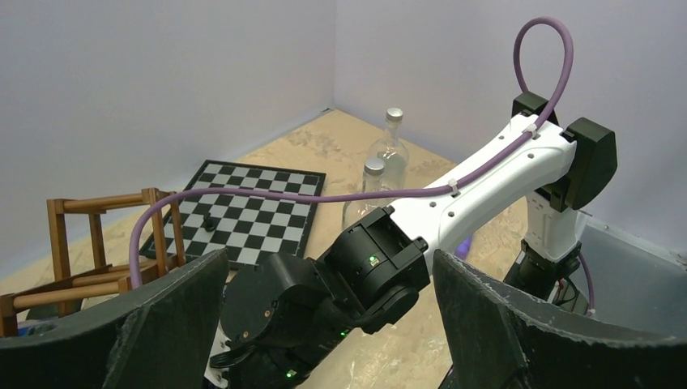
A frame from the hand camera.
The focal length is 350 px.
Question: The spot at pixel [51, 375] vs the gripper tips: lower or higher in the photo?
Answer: Lower.

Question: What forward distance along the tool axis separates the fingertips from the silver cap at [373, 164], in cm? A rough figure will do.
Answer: 32 centimeters.

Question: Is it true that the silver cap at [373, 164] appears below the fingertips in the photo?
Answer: No.

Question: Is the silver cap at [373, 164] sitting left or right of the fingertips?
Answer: Right.

